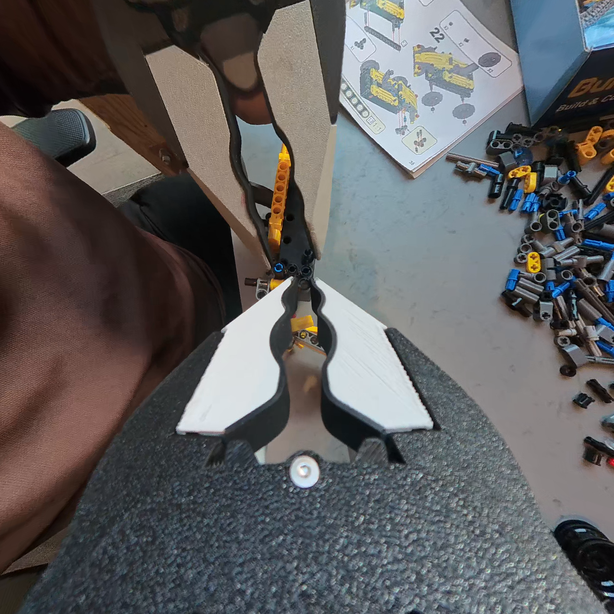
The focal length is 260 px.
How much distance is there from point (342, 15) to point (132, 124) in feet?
3.32

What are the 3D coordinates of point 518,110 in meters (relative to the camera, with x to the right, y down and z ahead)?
(0.172, -0.159, 0.209)

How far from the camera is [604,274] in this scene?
17.8 centimetres

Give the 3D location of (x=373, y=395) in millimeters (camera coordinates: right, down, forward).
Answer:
(19, 25, 72)

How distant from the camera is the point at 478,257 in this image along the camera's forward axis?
204mm

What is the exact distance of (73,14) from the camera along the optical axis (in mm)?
192

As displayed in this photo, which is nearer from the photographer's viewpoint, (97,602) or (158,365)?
(97,602)

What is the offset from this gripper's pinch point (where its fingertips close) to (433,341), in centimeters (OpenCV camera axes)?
(10.1, 4.2, 5.2)

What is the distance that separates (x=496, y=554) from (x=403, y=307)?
0.598ft

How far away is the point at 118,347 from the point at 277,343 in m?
0.20

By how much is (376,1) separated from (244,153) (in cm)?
17.4

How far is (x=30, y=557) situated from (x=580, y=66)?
24.76 inches

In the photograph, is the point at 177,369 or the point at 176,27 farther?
the point at 176,27

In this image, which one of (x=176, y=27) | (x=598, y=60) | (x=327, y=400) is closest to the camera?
(x=327, y=400)

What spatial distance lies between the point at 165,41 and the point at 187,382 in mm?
132

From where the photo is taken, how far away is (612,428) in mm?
172

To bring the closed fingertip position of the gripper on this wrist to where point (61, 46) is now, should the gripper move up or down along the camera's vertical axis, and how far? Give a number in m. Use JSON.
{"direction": "up", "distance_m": 0.200}

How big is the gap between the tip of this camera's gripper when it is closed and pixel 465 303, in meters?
0.14

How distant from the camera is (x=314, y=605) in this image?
37 millimetres

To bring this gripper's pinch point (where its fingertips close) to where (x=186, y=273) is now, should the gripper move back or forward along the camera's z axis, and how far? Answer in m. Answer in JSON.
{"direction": "forward", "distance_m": 0.164}

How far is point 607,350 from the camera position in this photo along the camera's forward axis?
0.18 metres

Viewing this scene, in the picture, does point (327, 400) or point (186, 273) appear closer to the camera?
point (327, 400)

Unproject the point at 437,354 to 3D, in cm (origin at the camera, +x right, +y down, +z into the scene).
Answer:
(10.3, 3.8, 20.3)

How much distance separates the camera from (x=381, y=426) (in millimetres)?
64

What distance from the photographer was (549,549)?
0.04 meters

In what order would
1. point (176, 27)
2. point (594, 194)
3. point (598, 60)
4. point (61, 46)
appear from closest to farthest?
point (176, 27)
point (598, 60)
point (594, 194)
point (61, 46)

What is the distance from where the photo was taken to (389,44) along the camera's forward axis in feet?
0.75
